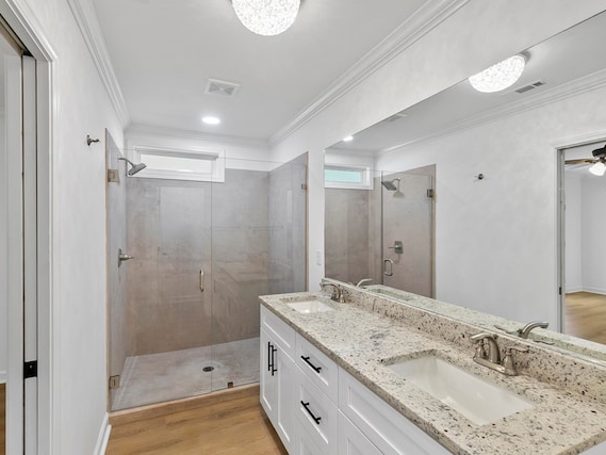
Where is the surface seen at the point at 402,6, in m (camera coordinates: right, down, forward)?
(0.51, -1.13, 1.57)

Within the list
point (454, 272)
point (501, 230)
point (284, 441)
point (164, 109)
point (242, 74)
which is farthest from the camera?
point (164, 109)

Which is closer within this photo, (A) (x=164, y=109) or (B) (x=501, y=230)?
(B) (x=501, y=230)

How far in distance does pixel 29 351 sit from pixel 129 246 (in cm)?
205

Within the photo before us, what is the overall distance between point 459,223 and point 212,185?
253 cm

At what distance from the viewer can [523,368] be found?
1143 mm

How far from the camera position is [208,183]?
10.8 ft

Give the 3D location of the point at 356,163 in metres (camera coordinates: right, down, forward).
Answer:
(0.40, -0.48, 2.32)

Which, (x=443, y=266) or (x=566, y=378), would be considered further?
(x=443, y=266)

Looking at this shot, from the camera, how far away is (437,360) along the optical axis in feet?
4.40

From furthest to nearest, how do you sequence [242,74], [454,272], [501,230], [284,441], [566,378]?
[242,74], [284,441], [454,272], [501,230], [566,378]

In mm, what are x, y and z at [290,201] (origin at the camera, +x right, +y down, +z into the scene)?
(-140, -276, 3304)

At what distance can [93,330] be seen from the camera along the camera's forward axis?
1883 millimetres

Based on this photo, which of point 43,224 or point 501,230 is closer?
point 43,224

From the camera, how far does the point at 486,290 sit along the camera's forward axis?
4.63 ft

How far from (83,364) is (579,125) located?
2472 mm

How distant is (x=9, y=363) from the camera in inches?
41.8

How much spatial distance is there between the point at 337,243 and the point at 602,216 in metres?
1.67

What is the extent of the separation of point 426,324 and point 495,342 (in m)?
0.40

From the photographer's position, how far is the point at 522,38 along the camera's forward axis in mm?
1215

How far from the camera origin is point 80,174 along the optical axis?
1.58m

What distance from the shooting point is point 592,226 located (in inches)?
42.3

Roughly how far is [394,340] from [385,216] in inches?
35.6
